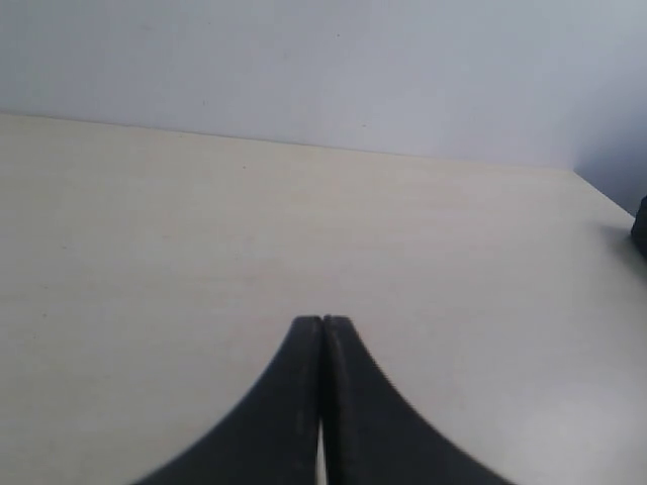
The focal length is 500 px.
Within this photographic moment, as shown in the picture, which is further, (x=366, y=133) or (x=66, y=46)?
(x=366, y=133)

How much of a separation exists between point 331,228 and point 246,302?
0.559ft

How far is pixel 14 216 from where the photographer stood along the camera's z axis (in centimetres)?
43.5

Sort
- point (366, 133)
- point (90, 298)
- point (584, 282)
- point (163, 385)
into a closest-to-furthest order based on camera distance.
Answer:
point (163, 385) → point (90, 298) → point (584, 282) → point (366, 133)

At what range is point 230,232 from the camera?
51.1 cm

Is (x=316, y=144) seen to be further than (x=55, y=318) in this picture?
Yes

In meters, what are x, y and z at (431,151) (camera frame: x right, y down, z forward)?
(0.185, -0.117, 0.841)

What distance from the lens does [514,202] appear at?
809 millimetres

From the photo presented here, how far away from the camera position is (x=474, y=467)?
0.205 feet

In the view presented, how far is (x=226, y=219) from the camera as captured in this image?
20.80 inches

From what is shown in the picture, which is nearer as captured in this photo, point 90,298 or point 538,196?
point 90,298

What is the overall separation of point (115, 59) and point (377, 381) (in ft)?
1.884

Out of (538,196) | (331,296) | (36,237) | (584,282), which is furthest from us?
(538,196)

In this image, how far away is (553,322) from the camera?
0.568m

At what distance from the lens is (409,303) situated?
513 millimetres

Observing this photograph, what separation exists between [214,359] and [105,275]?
11.9cm

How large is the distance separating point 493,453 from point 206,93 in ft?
1.643

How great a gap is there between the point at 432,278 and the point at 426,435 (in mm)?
505

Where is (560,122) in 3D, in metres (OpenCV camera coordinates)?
(0.437, -0.178, 0.918)

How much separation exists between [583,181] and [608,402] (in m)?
0.630

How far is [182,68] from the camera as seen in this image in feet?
1.964

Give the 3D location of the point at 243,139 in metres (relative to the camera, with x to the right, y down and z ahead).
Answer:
(-0.108, -0.110, 0.685)

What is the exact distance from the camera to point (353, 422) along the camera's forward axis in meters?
0.074
